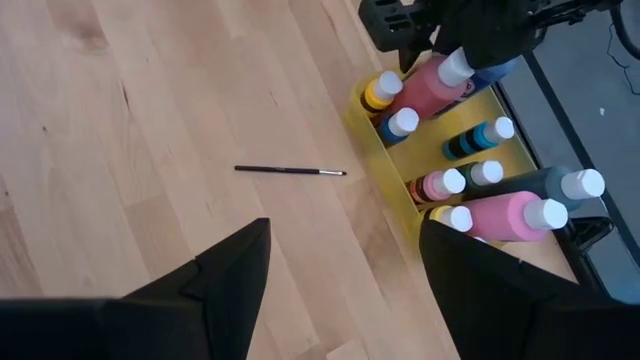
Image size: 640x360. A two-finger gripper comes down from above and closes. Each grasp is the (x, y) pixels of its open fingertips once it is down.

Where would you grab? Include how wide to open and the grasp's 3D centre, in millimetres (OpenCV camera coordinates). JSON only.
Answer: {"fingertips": [[475, 116], [494, 156]], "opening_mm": 54, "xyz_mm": [207, -52, 401]}

